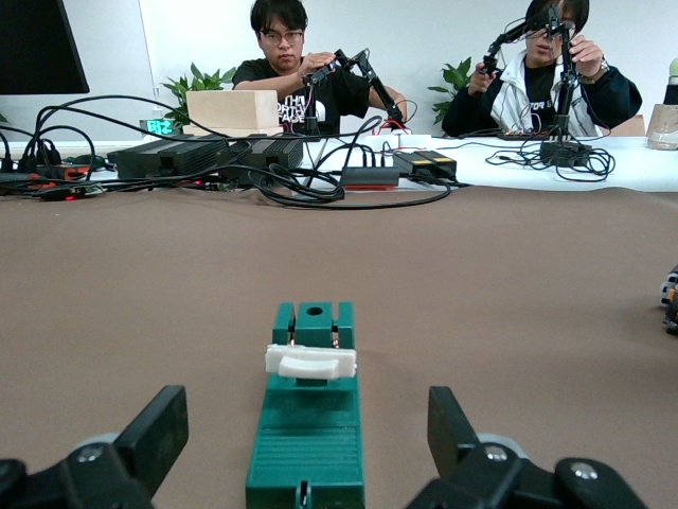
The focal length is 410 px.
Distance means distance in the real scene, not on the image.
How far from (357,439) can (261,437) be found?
1.52 inches

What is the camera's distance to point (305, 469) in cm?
15.1

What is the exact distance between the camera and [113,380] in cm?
24.3

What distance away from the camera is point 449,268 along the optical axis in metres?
0.38

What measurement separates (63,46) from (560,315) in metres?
0.86

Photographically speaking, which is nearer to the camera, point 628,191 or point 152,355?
point 152,355

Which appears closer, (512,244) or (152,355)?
(152,355)

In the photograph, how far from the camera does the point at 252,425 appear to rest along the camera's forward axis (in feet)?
0.69

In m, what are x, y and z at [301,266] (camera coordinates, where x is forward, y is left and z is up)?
(0.386, 0.038, -0.007)

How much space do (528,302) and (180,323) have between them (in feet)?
0.87

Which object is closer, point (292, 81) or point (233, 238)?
point (233, 238)

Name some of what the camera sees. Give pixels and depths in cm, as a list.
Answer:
- switch (308, 425): 16.9 cm

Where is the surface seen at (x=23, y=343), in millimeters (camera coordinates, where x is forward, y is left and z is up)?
(278, 217, -57)

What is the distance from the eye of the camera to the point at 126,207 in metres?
0.57

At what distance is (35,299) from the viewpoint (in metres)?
0.33

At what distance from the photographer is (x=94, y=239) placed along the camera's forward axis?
46.1 cm

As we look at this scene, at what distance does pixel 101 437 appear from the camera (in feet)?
0.64

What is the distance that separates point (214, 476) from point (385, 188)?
1.785 ft
